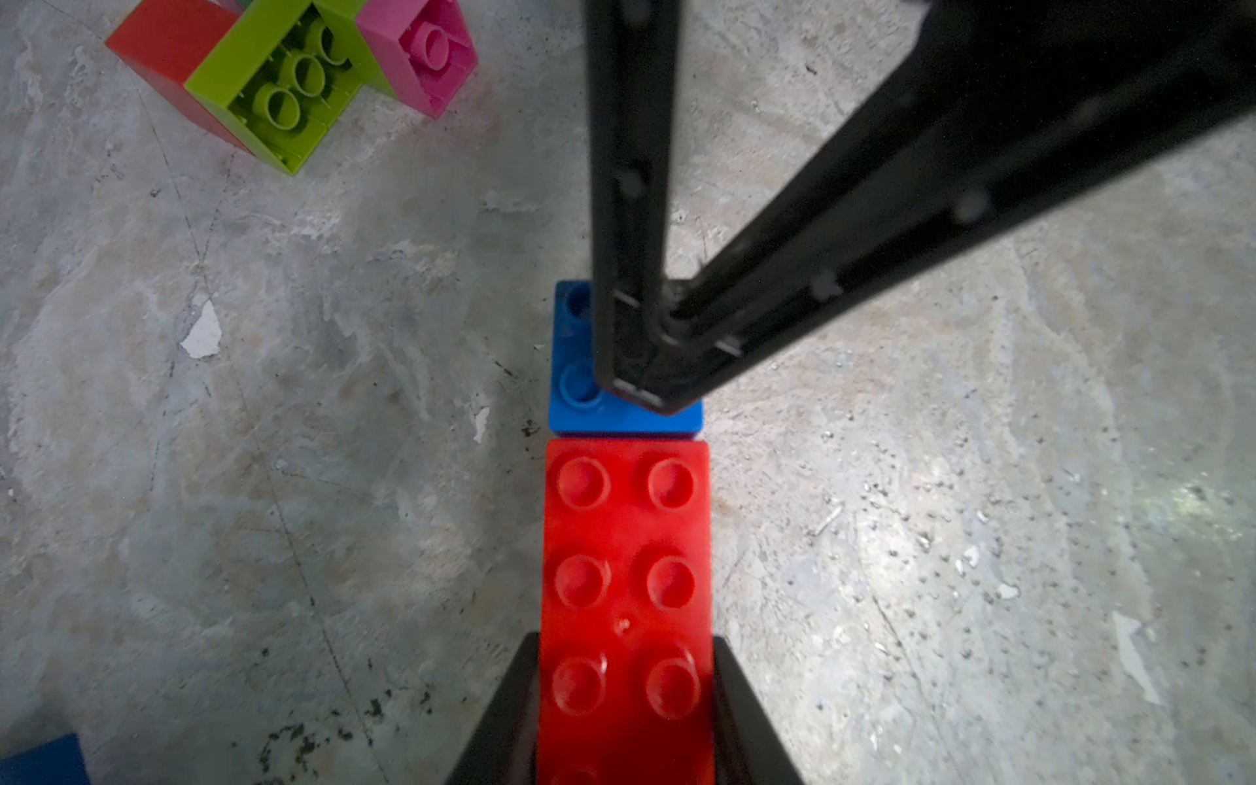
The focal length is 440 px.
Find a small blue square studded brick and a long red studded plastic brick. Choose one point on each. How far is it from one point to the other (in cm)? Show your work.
Small blue square studded brick: pixel (577, 401), depth ~ 8.7 cm
Long red studded plastic brick: pixel (626, 563), depth ~ 8.1 cm
Difference in the image plane ~ 2.9 cm
Depth difference = 8.7 - 8.1 = 0.6 cm
Distance = sqrt(difference in the image plane**2 + depth difference**2) = sqrt(2.9**2 + 0.6**2) = 3.0 cm
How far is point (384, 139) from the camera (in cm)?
17.8
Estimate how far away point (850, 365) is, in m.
0.147
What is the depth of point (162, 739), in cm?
13.4
